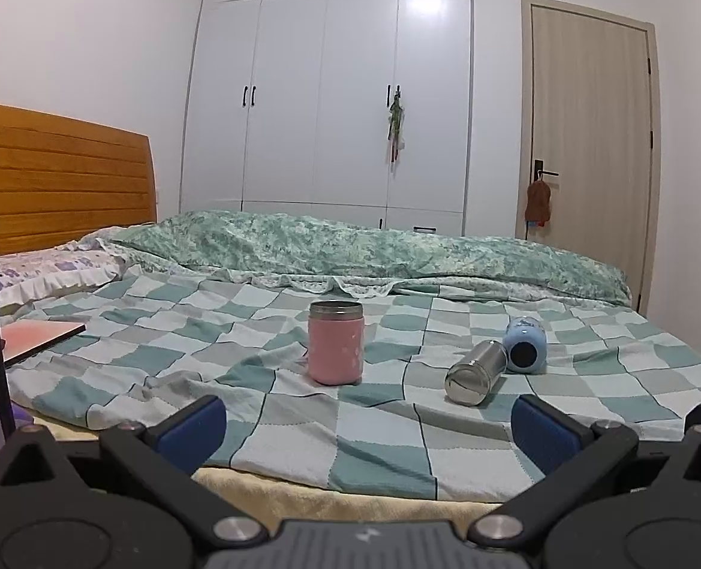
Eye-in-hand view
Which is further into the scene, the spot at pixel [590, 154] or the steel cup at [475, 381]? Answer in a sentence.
For the spot at pixel [590, 154] versus the steel cup at [475, 381], the deeper object is the spot at pixel [590, 154].
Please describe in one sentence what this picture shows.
A robotic or hand-held gripper faces a bed with a checked sheet, on which an upright pink container, a silver cylinder and a light blue container are placed, with white wardrobes and a wooden door in the background.
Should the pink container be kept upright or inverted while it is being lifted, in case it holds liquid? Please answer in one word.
Upright
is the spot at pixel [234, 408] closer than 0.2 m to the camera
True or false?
false
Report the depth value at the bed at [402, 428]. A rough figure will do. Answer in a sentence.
The range from the camera to the bed at [402, 428] is 0.5 m.
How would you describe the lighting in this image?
Adequate indoor lighting, slightly dim
